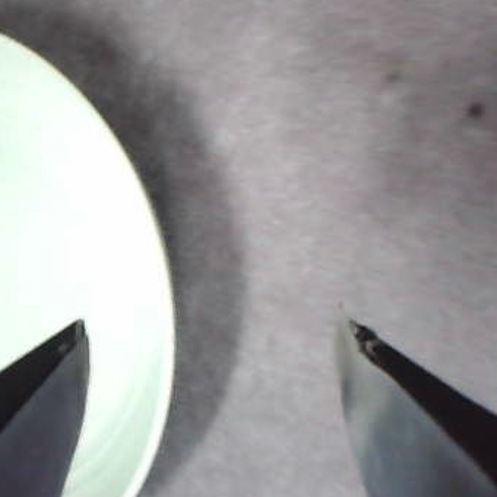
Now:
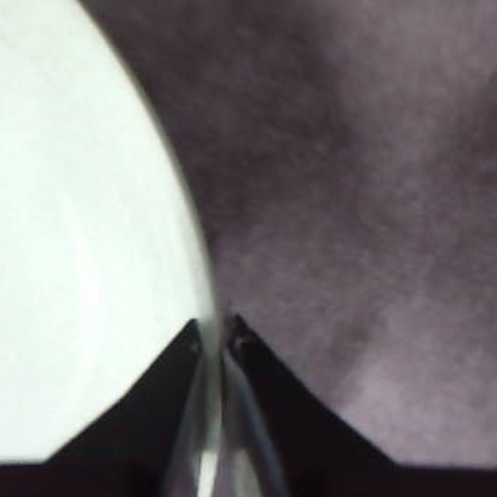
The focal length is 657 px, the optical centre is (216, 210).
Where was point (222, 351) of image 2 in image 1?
on the gripper
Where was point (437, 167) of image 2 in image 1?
[309, 176]
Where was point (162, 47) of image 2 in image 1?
[124, 111]
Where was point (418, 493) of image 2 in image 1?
on the gripper
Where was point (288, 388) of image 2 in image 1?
on the gripper
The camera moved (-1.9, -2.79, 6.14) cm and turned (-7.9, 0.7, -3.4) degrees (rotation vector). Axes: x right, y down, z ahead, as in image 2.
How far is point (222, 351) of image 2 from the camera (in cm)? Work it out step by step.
Same point in image 1: it moves with the camera, so can't triangulate
Estimated depth ≈ 11.5 cm
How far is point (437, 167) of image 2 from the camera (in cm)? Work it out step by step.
Same point in image 1: (309, 176)
Lens distortion: small
Corrected for the turn = (309, 176) rotated by (7.9, -0.7, 3.4) degrees = (307, 90)
Shift in x = 307 - 437 = -130 px
Pixels from centre = 307 - 216 = 91 px
Depth = (focal length · move right - pixels from centre · move ahead) / shift = (657 · (-1.9) - 91 · 6.14) / (-130) = (-1248.3 - 558.74) / (-130) = -1807.04 / (-130) = 13.9 cm
